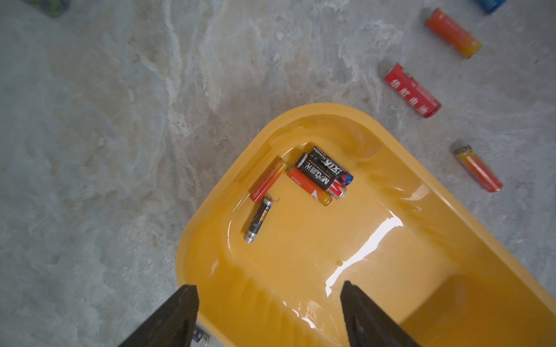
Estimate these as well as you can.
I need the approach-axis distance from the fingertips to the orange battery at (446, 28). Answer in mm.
112 mm.
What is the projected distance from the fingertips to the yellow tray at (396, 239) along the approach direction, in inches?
3 in.
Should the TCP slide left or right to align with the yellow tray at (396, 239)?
Right.
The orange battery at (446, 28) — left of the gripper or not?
No.
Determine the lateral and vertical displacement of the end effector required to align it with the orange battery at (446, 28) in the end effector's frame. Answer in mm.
Right by 129 mm, then up by 117 mm.
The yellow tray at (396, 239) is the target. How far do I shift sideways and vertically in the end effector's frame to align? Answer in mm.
Right by 112 mm, then down by 34 mm.
